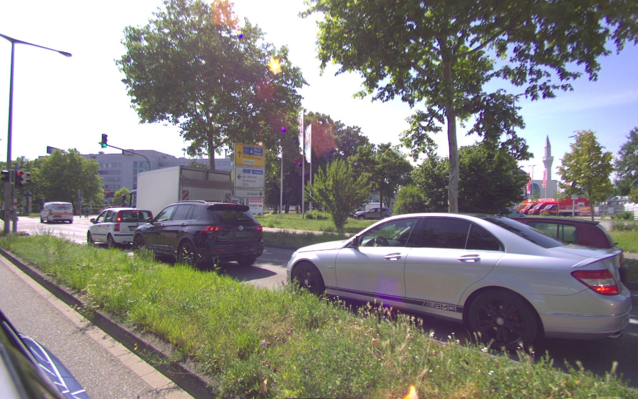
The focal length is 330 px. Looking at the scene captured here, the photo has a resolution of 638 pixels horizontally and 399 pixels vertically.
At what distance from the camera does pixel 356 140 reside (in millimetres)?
78887

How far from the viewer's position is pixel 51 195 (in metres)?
77.3

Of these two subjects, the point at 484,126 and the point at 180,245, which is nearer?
the point at 180,245

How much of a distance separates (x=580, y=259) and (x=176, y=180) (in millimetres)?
13804

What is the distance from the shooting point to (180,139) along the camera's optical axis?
20.3 m

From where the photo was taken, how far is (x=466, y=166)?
16.9 meters

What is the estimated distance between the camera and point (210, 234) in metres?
7.27

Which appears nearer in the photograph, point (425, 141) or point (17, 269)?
point (17, 269)

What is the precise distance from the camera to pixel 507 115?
1275cm

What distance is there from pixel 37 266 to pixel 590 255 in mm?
9543

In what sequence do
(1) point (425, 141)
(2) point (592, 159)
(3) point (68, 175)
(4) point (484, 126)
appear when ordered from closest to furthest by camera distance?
1. (4) point (484, 126)
2. (1) point (425, 141)
3. (2) point (592, 159)
4. (3) point (68, 175)

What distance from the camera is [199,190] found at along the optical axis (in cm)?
1397

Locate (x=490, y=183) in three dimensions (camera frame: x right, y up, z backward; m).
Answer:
(9.01, 0.73, -16.93)

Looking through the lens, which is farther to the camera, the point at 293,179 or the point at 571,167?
the point at 293,179

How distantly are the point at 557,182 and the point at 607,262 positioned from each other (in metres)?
23.6

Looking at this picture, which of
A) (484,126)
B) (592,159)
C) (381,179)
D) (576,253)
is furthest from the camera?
(381,179)

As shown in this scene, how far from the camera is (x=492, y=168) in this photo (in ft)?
55.2

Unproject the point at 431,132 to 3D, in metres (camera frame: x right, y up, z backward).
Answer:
(5.08, 2.77, -14.32)

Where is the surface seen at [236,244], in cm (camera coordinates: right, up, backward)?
(-177, -103, -756)

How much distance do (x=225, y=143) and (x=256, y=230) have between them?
1378 centimetres

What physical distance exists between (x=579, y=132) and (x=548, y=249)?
23503mm

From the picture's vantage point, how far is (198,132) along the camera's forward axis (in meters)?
21.8

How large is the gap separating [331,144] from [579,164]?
40.1 m
